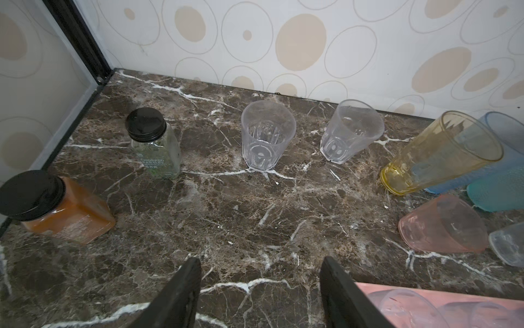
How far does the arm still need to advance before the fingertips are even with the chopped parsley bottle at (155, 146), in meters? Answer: around 0.158 m
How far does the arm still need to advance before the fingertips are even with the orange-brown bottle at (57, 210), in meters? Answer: around 0.082 m
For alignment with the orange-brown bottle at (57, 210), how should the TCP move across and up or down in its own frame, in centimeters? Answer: left by 19.6 cm, down by 3.0 cm
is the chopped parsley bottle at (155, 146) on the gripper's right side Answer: no
